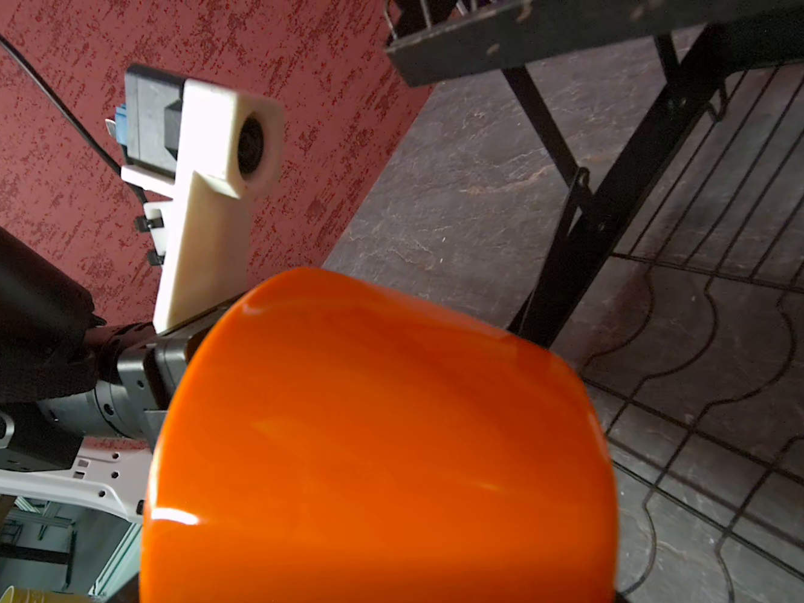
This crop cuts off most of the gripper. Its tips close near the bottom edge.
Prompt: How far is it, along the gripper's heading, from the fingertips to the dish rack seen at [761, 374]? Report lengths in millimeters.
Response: 132 millimeters along the approach axis.

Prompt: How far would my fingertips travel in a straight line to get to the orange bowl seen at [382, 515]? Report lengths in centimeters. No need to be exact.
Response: About 4 centimeters from the orange bowl seen at [382, 515].

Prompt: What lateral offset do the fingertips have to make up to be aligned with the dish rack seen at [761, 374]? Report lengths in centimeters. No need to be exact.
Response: Maybe 22 centimeters right.

